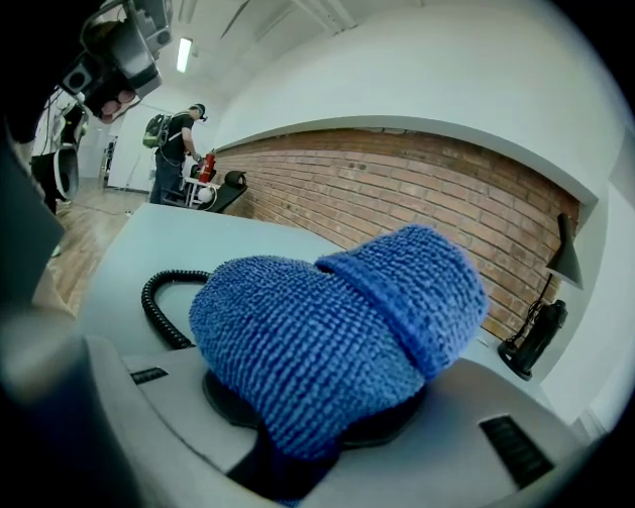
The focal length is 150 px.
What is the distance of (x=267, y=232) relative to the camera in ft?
1.793

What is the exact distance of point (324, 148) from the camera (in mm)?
888

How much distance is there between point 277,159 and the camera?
121.7 centimetres

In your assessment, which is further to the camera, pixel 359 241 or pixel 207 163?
pixel 207 163

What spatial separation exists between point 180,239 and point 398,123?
905 mm

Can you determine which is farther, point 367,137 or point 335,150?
point 335,150

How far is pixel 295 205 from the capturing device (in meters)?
1.038

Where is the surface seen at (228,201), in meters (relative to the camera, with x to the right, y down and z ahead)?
(-0.742, -0.436, 1.130)

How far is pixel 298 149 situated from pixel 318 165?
308mm

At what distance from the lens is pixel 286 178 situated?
3.672 ft

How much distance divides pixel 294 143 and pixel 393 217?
101.8 cm

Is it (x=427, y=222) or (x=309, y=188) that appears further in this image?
(x=309, y=188)

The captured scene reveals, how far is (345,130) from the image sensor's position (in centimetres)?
78.6

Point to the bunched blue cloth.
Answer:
(328, 338)

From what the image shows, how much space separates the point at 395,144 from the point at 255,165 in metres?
1.430

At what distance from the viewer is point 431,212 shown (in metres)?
0.530

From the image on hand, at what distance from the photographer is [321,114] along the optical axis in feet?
2.410

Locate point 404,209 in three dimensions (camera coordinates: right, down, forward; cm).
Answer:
(38.1, -19.4, 60.1)
